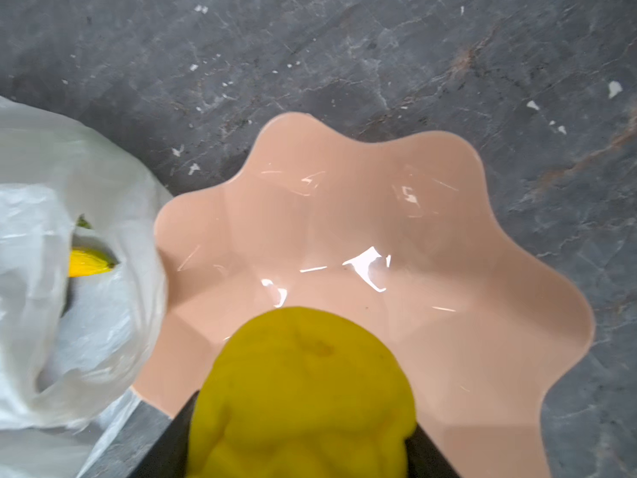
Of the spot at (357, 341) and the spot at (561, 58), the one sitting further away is the spot at (561, 58).
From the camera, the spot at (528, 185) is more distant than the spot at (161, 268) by 31mm.
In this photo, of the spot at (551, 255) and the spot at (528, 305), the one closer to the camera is the spot at (528, 305).
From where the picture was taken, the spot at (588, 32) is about 214mm away.
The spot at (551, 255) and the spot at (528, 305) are 73mm apart.
